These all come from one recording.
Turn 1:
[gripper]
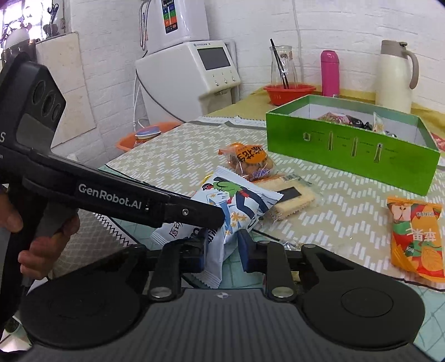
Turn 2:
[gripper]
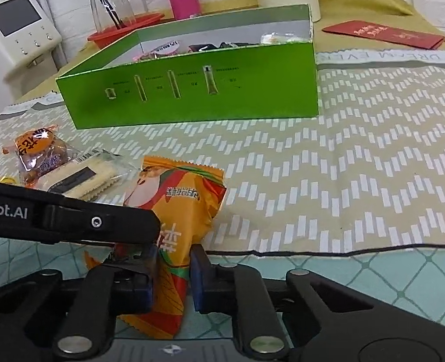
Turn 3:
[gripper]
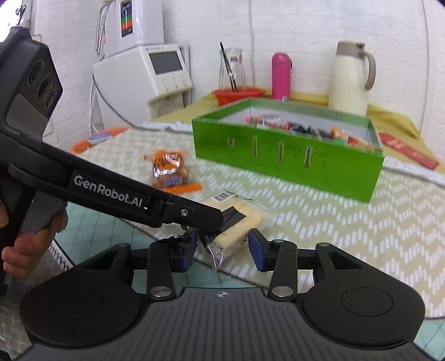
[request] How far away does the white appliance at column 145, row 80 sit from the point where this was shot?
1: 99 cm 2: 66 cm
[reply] 2
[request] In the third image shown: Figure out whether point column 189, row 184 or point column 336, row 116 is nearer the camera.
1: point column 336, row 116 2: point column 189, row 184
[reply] 2
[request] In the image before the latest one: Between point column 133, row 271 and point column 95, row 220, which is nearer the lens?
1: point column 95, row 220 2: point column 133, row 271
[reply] 2
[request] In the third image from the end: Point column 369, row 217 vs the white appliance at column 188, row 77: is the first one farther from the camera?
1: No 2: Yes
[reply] 1
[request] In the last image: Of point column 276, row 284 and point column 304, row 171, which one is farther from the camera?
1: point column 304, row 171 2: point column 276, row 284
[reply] 1
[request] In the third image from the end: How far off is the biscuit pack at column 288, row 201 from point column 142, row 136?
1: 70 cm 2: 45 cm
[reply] 1
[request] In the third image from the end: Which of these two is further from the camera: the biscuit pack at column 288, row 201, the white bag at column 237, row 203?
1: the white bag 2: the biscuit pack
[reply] 2
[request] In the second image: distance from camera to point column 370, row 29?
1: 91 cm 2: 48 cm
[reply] 2
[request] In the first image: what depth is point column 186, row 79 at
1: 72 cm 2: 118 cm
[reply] 1
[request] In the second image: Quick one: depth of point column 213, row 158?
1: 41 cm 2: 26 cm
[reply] 2
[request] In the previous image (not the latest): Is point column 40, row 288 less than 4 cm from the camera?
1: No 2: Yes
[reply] 1
